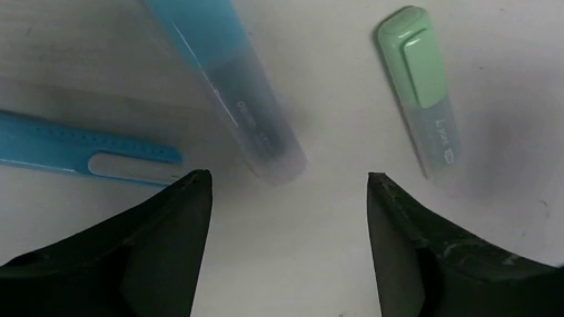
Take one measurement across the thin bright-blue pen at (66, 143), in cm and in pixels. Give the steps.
Physical size ≈ 1.6 cm
Endpoints: (62, 172), (69, 127)
Apparent size = √((69 − 62)² + (172 − 127)²) = 46 px
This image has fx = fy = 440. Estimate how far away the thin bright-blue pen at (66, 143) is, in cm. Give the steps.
Distance from the camera = focal length × physical size / apparent size = 440 × 1.6 / 46 = 15.3 cm
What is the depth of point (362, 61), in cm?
19.2
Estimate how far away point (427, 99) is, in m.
0.201
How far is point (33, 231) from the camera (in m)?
0.176
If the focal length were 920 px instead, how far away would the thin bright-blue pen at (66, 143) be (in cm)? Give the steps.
Distance from the camera = focal length × physical size / apparent size = 920 × 1.6 / 46 = 32.0 cm
